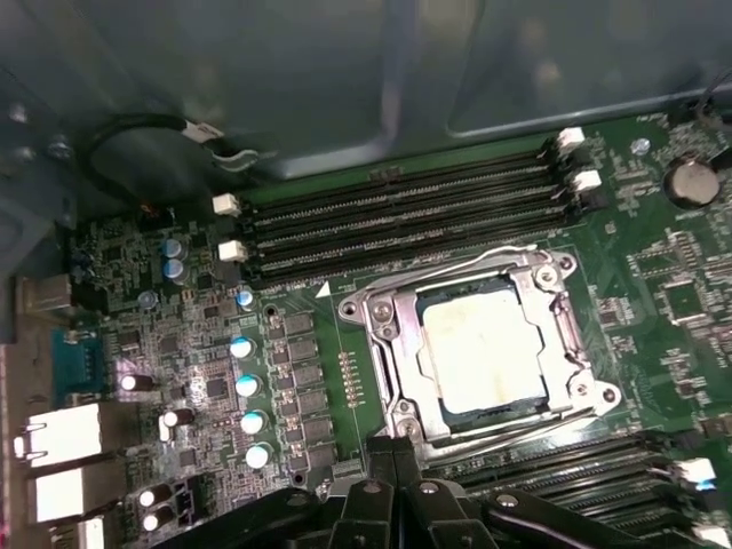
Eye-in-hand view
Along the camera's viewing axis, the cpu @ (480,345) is 17.7 centimeters out.
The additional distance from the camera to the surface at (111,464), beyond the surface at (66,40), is 4.8 centimeters.
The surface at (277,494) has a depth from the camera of 10.8 centimeters.
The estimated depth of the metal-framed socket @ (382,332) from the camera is 18.2 centimeters.
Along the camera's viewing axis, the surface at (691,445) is 15.8 centimeters out.
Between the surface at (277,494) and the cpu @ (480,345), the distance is 9.9 centimeters.
